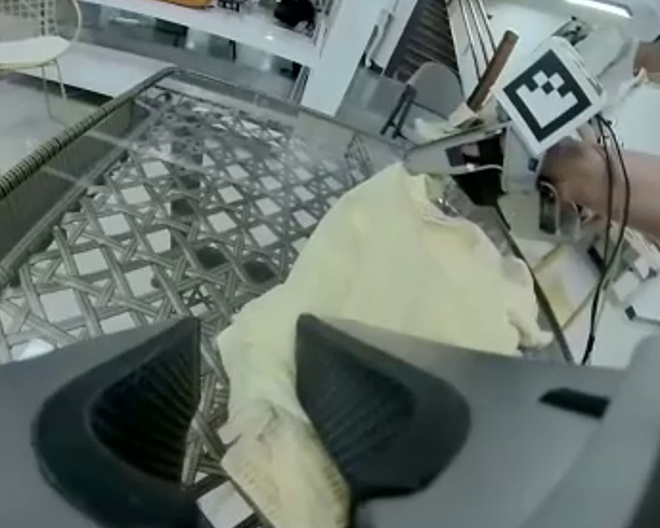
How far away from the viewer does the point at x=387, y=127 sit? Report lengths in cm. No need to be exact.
Maybe 155 cm.
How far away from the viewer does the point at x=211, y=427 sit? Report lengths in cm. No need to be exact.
Maybe 15 cm.
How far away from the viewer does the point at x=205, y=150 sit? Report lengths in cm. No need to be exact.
Maybe 29 cm.
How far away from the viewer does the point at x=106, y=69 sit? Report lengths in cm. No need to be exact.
Maybe 100 cm.
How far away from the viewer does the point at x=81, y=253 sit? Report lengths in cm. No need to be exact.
Maybe 16 cm.
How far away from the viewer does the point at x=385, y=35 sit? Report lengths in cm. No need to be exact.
Maybe 299 cm.
